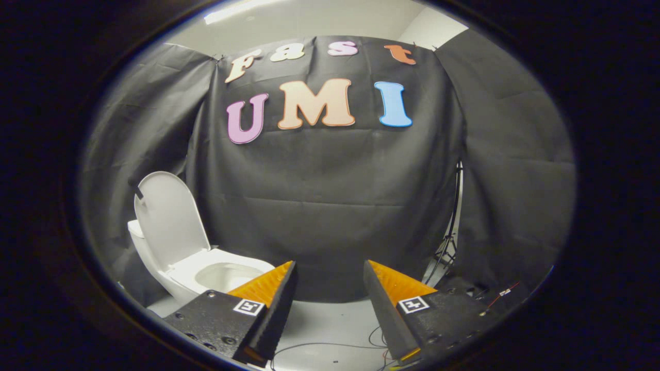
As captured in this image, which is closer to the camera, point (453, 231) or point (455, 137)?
point (455, 137)

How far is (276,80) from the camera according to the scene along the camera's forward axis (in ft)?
2.317

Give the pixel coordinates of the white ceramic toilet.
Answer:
[206, 273]

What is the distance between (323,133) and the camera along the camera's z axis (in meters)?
0.701

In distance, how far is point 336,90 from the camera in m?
0.694

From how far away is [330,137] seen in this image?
2.297 feet

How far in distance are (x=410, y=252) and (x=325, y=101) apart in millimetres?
1000

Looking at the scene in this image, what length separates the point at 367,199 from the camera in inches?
27.27

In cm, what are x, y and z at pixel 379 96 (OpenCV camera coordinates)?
(22.5, -53.9, 69.1)

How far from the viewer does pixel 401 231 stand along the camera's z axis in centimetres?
71.1

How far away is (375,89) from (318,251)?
0.960 metres

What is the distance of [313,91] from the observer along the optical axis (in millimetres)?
702

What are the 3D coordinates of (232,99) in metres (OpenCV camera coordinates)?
(-0.632, -0.640, 0.728)

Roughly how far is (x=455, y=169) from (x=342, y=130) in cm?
67.1

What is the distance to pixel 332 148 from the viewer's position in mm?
700

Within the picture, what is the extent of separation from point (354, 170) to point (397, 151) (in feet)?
0.729
